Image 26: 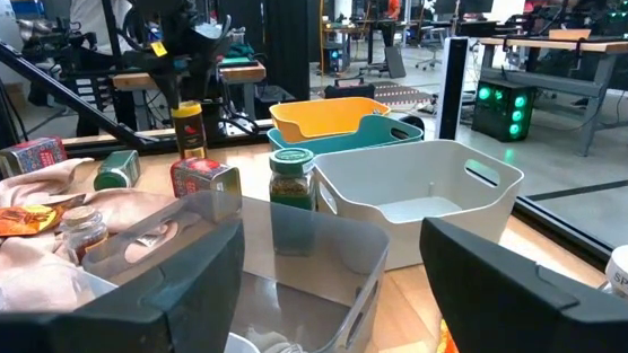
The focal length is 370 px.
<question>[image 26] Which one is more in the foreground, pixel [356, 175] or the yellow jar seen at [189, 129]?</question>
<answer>pixel [356, 175]</answer>
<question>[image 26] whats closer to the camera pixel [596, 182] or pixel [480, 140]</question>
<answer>pixel [596, 182]</answer>
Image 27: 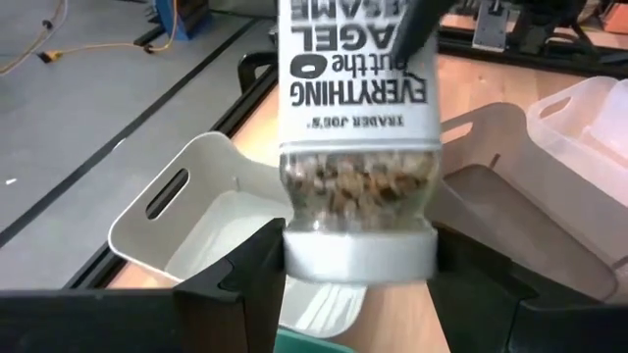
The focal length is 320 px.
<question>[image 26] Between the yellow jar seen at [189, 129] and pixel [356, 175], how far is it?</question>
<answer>roughly 0.27 meters</answer>
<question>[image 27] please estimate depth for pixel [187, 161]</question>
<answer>roughly 0.30 meters</answer>
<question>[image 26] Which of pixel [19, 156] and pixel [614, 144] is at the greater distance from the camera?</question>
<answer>pixel [614, 144]</answer>
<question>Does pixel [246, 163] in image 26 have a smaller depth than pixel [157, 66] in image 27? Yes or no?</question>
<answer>yes</answer>
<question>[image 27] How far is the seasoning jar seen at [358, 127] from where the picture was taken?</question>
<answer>roughly 0.08 meters</answer>
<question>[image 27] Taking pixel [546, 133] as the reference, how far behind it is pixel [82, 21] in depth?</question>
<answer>roughly 2.47 meters</answer>
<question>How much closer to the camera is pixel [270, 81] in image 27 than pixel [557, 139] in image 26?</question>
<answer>2.91 meters</answer>
